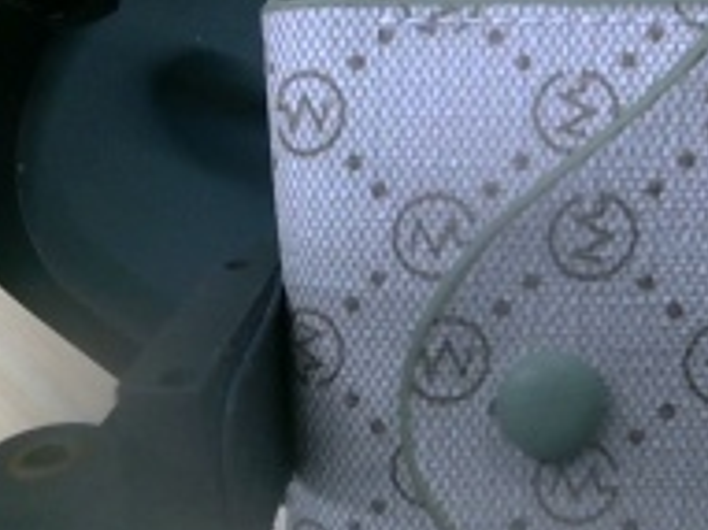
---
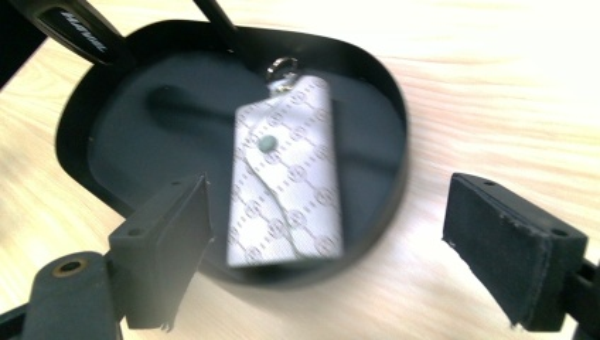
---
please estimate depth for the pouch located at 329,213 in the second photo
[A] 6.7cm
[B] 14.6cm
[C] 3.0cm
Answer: [B]
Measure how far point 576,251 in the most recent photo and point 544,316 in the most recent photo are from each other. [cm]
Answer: 1.6cm
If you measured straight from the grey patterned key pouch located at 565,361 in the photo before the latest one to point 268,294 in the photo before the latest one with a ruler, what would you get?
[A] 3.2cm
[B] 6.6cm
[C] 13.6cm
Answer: [A]
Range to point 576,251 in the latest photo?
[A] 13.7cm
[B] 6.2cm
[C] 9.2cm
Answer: [B]
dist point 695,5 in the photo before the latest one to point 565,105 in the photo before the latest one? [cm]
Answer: 1.4cm
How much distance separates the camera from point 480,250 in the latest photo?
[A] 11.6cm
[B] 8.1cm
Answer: [B]
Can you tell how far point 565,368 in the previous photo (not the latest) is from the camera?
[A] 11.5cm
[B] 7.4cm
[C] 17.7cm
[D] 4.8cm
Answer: [B]
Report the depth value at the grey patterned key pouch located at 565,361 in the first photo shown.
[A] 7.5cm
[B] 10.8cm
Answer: [A]
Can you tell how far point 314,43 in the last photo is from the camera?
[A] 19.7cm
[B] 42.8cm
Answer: [A]
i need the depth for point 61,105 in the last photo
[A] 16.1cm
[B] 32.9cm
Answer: [B]
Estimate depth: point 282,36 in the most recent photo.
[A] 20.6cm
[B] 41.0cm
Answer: [A]
